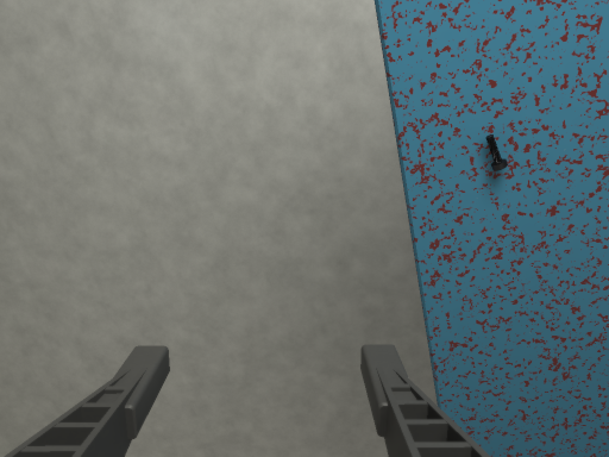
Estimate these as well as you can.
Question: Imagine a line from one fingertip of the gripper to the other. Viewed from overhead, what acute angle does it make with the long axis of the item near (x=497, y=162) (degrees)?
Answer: Approximately 64 degrees.

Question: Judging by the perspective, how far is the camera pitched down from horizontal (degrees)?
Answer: Approximately 67 degrees.

